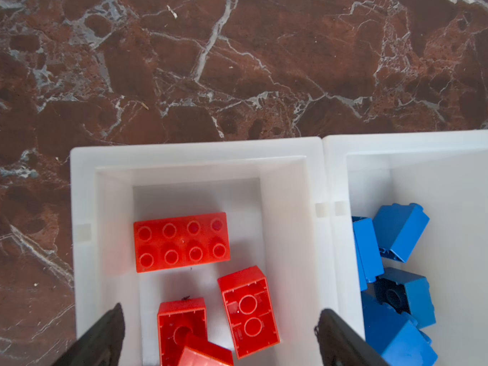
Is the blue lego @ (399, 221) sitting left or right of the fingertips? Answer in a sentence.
In this image, the blue lego @ (399, 221) sits on the gripper's right.
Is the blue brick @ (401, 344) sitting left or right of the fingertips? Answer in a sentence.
In this image, the blue brick @ (401, 344) sits on the gripper's right.
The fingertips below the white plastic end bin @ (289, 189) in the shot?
Yes.
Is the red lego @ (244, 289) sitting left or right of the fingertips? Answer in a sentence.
In this image, the red lego @ (244, 289) sits on the gripper's right.
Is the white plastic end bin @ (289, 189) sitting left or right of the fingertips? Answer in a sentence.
In this image, the white plastic end bin @ (289, 189) sits on the gripper's right.
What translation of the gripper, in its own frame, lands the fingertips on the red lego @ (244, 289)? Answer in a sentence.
In the gripper's own frame, the offset from the fingertips to the red lego @ (244, 289) is 1.8 centimeters right, 4.8 centimeters down and 5.9 centimeters forward.
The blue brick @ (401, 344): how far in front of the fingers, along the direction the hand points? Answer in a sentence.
Along where the gripper points, the separation between its tips and the blue brick @ (401, 344) is 3.2 centimeters.
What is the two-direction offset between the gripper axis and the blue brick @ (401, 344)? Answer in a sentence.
To center the blue brick @ (401, 344) on the tool axis, the gripper moves 11.6 centimeters right and 6.5 centimeters down.
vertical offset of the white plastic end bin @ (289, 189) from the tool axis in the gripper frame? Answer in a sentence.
The up/down offset of the white plastic end bin @ (289, 189) from the tool axis, in the end effector's frame, is 2.3 centimeters up.
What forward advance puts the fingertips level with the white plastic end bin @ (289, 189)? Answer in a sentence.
Only counting the approach direction, the white plastic end bin @ (289, 189) is forward of the fingertip plane by 6.2 centimeters.
